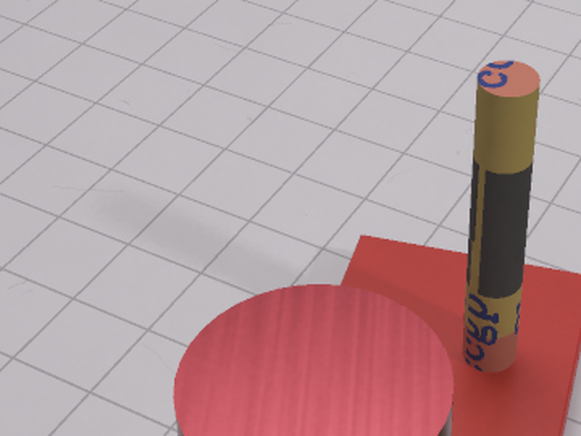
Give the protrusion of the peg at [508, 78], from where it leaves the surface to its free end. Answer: ~0.07 m.
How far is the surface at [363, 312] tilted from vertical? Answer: ~90°.
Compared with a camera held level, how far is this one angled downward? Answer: ~41°.
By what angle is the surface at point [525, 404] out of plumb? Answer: ~90°.
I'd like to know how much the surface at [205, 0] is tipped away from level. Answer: ~0°.
